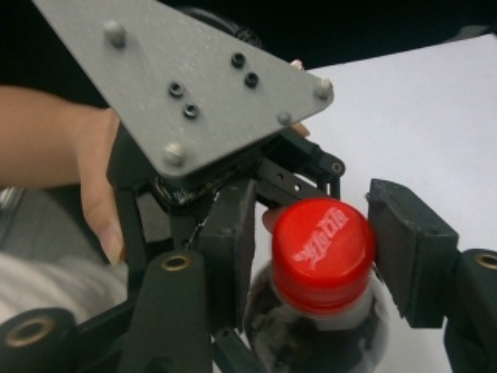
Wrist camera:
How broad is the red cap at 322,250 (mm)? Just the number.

31

